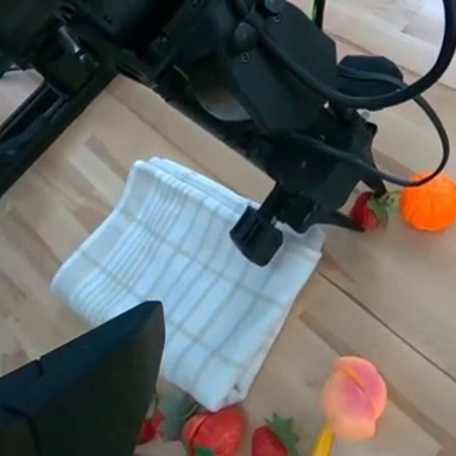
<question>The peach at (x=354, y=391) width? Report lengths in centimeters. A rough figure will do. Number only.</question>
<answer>5</answer>
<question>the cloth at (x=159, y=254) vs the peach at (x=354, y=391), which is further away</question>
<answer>cloth</answer>
